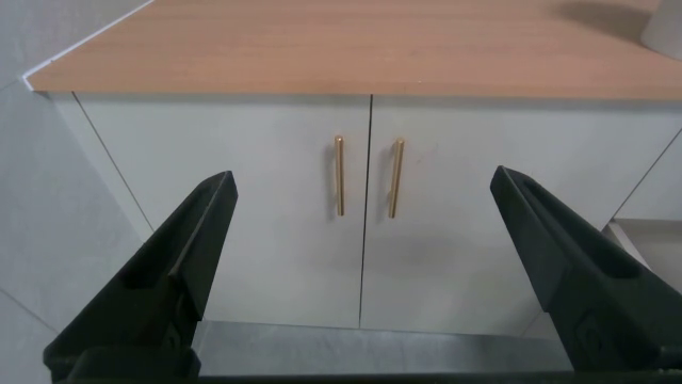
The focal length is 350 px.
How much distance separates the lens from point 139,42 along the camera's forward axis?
52.8cm

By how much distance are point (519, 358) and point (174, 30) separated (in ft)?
3.638

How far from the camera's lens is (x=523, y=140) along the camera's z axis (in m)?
0.469

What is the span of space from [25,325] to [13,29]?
0.377m

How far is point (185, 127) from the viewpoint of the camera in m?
0.480

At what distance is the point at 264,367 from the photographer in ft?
2.997

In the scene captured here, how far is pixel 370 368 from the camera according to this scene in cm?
90.0

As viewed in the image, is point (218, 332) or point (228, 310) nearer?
point (228, 310)

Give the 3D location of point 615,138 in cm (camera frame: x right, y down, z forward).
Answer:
(37.5, -8.0, 46.1)

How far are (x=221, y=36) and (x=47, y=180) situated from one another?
326mm

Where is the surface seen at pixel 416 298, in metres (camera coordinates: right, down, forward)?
(0.170, 0.229, 0.774)

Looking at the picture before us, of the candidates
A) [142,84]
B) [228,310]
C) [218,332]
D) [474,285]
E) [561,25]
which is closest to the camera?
[142,84]

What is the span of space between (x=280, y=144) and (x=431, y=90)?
0.714 feet

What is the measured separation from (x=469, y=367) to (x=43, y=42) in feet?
3.573

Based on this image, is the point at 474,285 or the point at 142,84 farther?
the point at 474,285

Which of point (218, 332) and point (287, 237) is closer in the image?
point (287, 237)

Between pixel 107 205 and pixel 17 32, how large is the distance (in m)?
0.272

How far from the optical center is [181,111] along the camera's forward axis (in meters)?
0.462

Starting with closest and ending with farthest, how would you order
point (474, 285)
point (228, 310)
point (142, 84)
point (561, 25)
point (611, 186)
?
point (142, 84) < point (611, 186) < point (561, 25) < point (474, 285) < point (228, 310)

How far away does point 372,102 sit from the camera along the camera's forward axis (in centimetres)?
43.8

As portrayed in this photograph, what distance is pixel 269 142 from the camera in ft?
1.613

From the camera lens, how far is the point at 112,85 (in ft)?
1.402

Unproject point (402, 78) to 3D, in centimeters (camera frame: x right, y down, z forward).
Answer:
(7.5, -14.4, 41.8)
